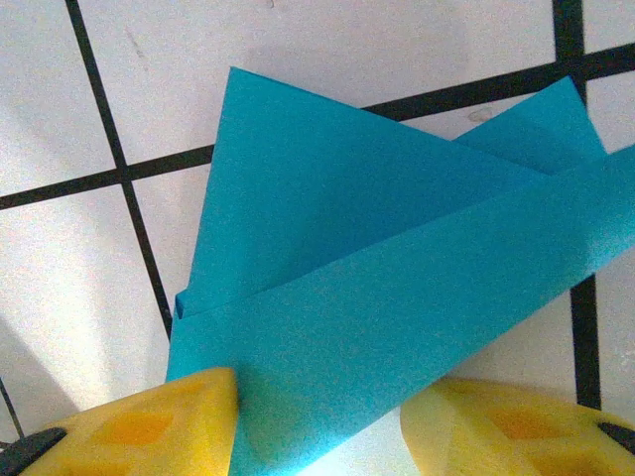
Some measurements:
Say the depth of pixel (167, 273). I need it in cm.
about 10.6 centimetres
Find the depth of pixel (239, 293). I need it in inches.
about 3.5 inches
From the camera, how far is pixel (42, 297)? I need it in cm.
about 13.0 centimetres
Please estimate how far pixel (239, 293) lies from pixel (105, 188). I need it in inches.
about 2.0 inches
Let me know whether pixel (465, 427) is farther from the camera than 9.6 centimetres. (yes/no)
no
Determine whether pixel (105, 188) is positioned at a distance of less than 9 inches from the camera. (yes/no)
yes
